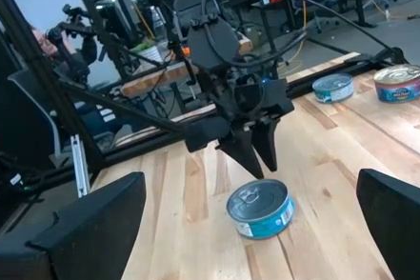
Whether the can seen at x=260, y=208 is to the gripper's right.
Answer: yes
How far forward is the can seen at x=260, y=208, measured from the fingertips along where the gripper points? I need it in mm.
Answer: 244 mm
